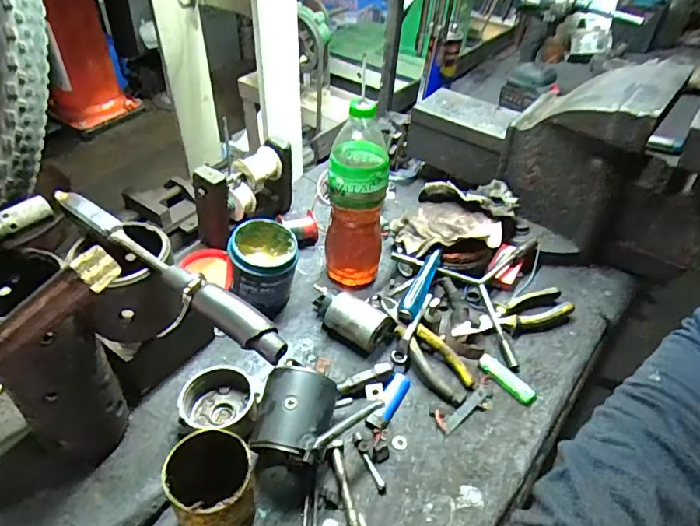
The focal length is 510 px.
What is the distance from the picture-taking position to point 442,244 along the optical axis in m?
0.723

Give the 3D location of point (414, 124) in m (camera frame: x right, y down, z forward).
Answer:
(0.106, -0.228, 0.851)

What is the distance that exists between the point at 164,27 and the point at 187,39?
0.051m

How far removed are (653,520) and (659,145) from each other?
109.2 cm

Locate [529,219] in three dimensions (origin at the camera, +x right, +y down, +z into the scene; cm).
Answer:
(28.3, -6.8, 81.3)

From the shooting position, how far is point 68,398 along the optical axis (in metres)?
0.485

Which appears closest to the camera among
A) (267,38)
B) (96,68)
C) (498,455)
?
(498,455)

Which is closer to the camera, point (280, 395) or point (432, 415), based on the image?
point (280, 395)

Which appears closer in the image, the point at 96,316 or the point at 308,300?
the point at 96,316

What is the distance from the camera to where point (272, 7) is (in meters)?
0.817

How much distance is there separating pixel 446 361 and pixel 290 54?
0.602m

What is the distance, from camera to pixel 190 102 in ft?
3.510

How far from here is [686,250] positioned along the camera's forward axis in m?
0.723

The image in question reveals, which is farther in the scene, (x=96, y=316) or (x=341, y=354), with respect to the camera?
(x=341, y=354)

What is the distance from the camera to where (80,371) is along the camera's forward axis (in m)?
0.481

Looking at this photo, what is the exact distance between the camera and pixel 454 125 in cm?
82.5

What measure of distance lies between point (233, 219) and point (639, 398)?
575 mm

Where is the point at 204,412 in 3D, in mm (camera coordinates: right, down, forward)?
(-165, 170, 583)

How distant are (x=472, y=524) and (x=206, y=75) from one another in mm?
943

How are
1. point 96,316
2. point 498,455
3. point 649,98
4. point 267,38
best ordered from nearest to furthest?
point 96,316
point 498,455
point 649,98
point 267,38

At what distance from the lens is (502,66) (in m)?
1.186

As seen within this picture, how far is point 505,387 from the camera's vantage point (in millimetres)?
645

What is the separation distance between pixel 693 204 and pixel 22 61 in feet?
2.587
